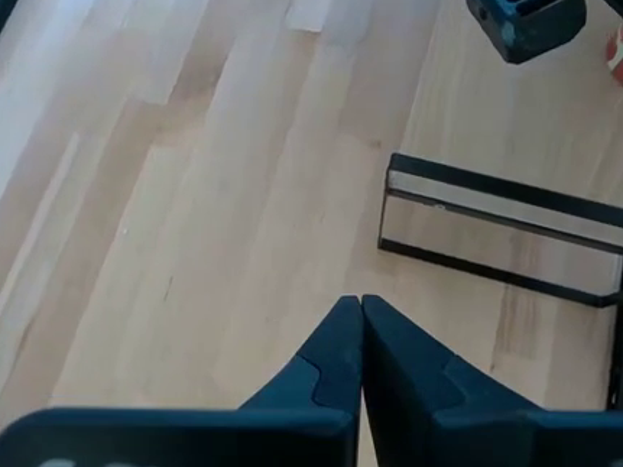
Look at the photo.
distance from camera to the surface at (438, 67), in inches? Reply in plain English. The camera is separated from the surface at (438, 67) by 12.7 in.
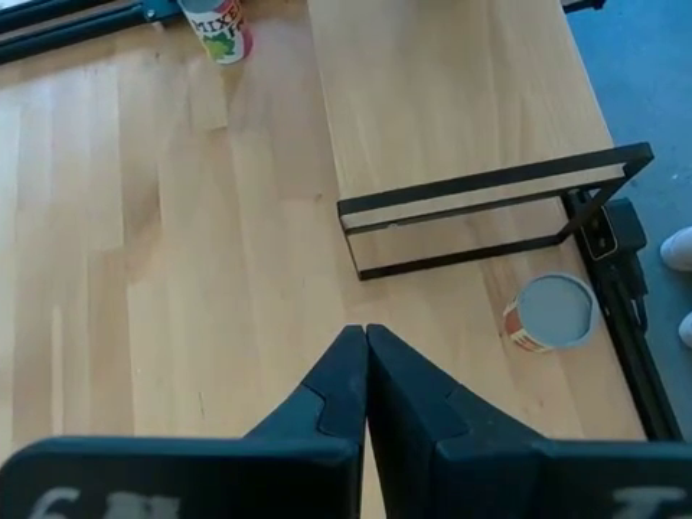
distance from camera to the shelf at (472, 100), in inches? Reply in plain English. The camera is separated from the shelf at (472, 100) by 14.3 in.
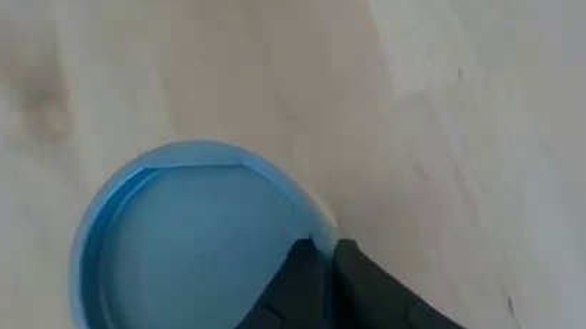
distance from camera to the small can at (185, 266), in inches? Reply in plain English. The camera is separated from the small can at (185, 266) by 4.7 in.
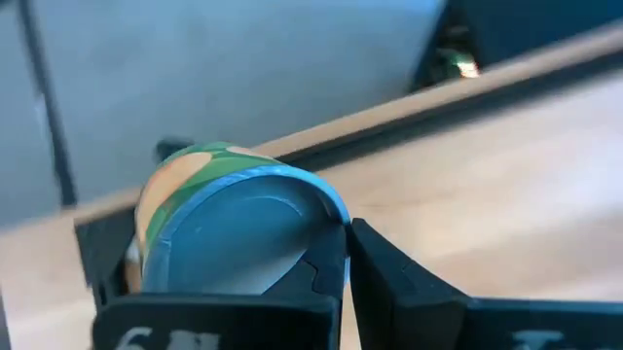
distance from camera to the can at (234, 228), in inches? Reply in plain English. The camera is separated from the can at (234, 228) by 4.1 in.
